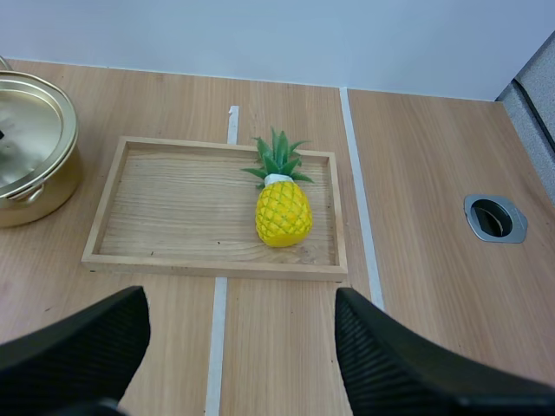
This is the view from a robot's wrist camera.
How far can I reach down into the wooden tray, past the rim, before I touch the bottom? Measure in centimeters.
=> ~1.5 cm
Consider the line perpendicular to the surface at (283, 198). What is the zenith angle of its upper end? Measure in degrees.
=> ~11°
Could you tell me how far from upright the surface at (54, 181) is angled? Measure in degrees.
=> ~19°
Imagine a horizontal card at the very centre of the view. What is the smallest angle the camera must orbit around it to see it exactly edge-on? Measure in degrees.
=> ~59°
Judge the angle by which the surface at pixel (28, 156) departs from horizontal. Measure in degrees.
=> ~10°
